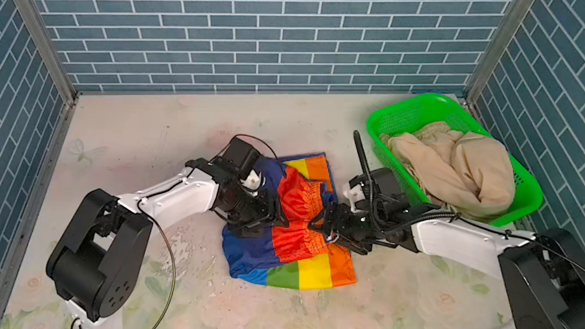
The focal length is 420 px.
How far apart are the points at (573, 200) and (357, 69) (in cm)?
59.5
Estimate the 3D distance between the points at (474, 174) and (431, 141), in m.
0.144
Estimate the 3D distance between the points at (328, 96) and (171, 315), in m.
0.749
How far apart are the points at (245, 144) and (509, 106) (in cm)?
76.5
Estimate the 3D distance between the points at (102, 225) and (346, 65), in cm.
85.9
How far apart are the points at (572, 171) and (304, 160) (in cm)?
56.4
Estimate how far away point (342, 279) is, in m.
0.877
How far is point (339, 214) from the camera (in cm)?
82.5
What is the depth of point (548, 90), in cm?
96.0
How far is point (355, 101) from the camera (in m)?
1.241
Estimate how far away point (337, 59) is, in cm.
118.3
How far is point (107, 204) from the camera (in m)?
0.533
